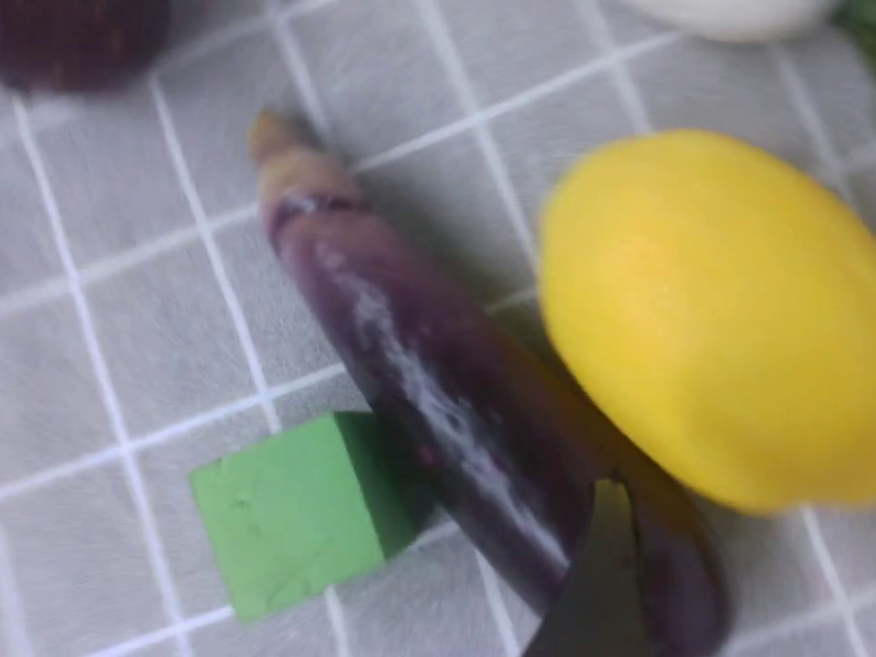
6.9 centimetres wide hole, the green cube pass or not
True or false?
True
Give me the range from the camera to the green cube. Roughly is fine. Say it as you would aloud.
Eighteen centimetres
